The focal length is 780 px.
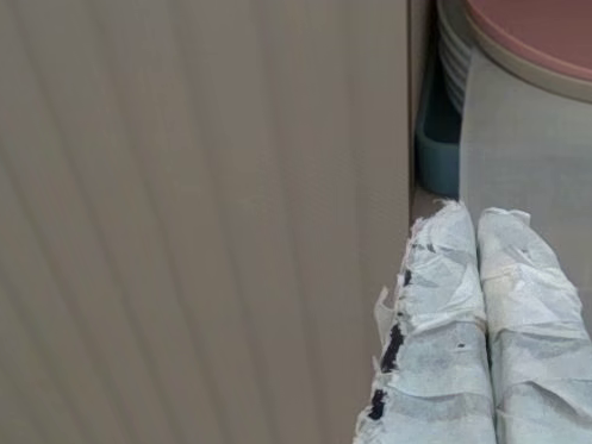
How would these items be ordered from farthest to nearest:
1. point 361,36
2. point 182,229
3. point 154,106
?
point 182,229 > point 154,106 > point 361,36

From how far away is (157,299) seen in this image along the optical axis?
0.588 metres

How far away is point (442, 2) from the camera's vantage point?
1.765ft

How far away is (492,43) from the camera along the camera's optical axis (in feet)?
1.606

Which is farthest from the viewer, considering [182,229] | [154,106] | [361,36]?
[182,229]

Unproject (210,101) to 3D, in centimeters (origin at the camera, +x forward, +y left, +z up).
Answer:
(45.9, 4.6, 6.7)

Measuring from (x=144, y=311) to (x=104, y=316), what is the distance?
36mm

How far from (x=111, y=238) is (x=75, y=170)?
0.190ft

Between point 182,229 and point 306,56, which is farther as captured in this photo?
point 182,229

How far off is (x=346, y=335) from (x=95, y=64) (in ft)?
0.827

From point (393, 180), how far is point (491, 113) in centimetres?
7.9

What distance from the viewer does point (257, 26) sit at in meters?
0.421

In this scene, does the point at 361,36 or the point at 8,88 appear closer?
the point at 361,36

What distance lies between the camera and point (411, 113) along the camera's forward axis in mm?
445

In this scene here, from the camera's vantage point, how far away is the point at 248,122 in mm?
464

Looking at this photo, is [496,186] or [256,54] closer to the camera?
[256,54]

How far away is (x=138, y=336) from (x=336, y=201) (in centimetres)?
22.0

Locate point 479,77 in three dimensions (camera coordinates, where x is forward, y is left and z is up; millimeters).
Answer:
(501, -119, 93)

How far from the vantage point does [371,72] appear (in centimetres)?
42.4

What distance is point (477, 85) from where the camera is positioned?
0.499m

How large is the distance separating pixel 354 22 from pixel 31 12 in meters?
0.173

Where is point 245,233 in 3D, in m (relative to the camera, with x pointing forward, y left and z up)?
(0.525, 0.030, -0.008)

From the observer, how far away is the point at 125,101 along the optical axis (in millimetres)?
473
